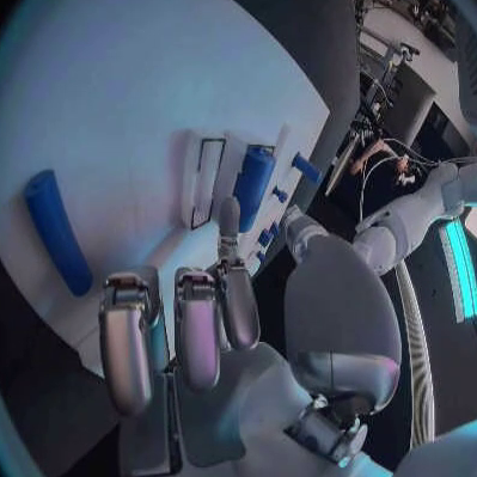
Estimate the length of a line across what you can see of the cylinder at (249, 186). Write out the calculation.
Real size ≈ 2.4 cm
Edge pixels: (235, 182), (265, 192)
Size in the image = √((265 − 235)² + (192 − 182)²) = 32 px
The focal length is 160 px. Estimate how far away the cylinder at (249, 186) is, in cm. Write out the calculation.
Distance = focal length × real size / size in the image = 160 × 2.4 / 32 = 12.0 cm
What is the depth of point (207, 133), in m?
0.09
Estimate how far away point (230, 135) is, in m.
0.10
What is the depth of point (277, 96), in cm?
11.5
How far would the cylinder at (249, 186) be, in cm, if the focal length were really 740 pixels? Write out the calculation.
Distance = focal length × real size / size in the image = 740 × 2.4 / 32 = 55.5 cm
